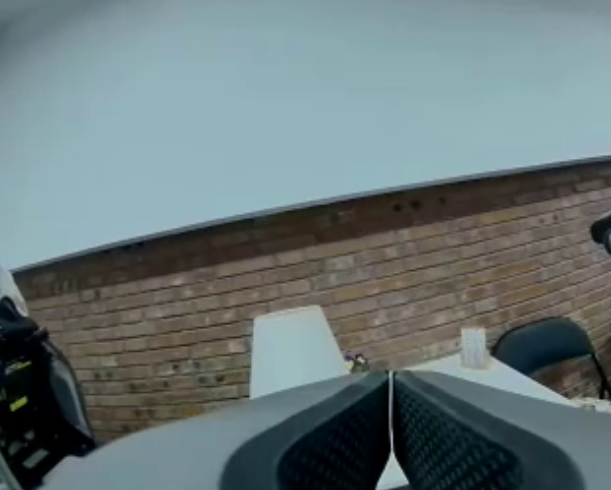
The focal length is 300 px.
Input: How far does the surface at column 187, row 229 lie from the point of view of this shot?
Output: 1.104 m
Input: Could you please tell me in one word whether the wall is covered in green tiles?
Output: No
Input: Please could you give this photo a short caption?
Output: Gripper facing a brick wall
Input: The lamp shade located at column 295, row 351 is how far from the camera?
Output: 0.577 m
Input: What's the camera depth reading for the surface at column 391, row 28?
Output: 1.031 m
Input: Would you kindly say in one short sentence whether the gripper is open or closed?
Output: The gripper is closed, or very nearly so.
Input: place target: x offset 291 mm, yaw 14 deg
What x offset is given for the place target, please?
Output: 291 mm
